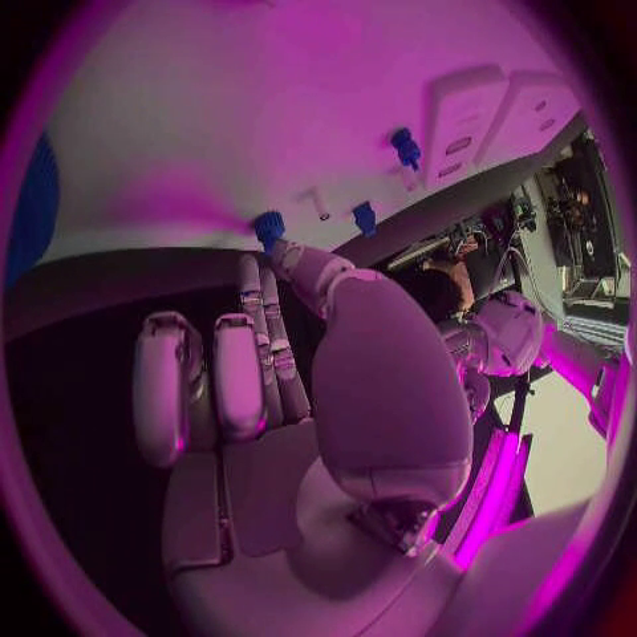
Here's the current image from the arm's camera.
(1) Out of point (222, 183) and point (353, 170), which one is the farther away?
Solution: point (353, 170)
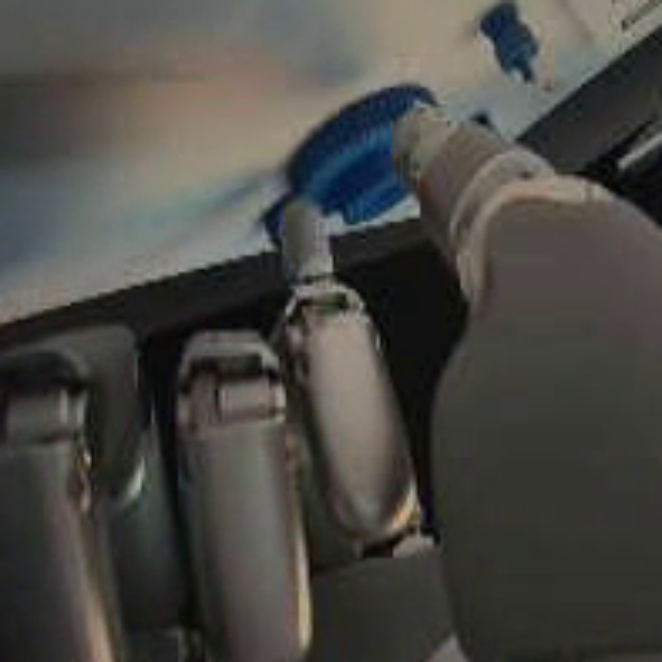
(2) Out of point (246, 233) and point (216, 162), which one is the farther away?
Solution: point (246, 233)
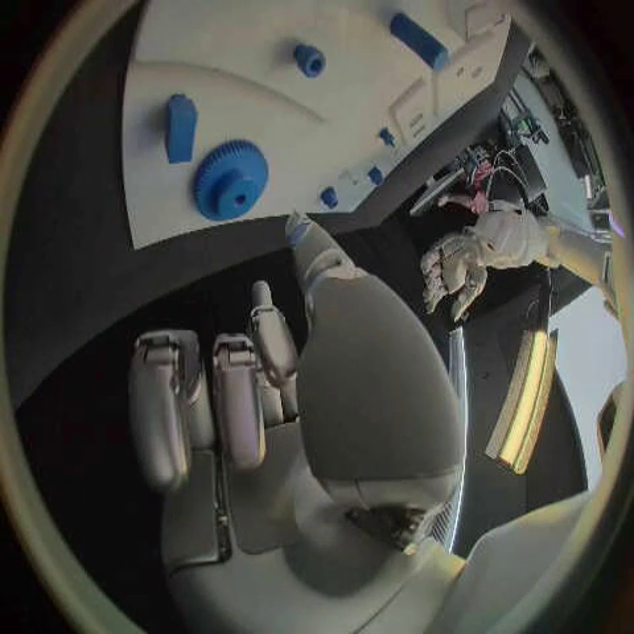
(3) Out of point (272, 169) and point (239, 226), which one is the farther away?
Solution: point (239, 226)
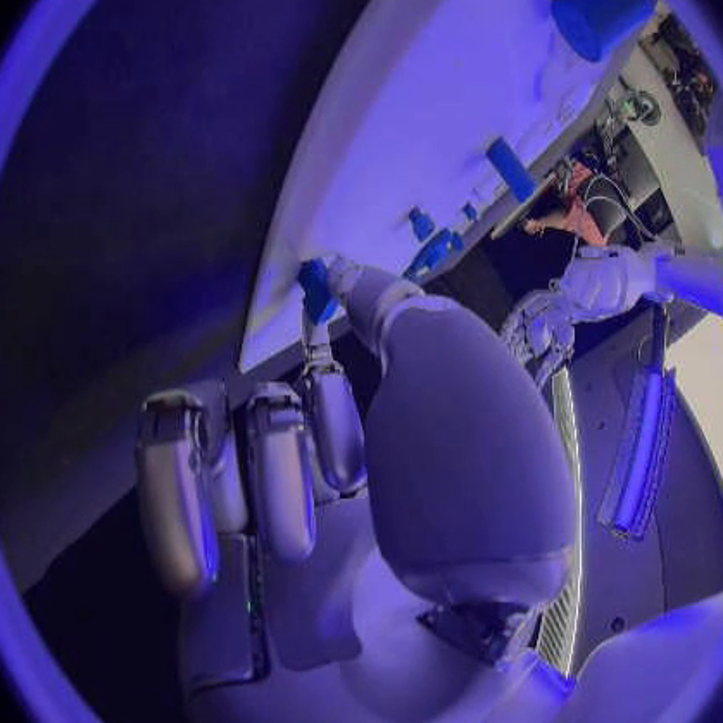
(4) Out of point (187, 252) and point (228, 276), which one is the farther away?
Solution: point (228, 276)
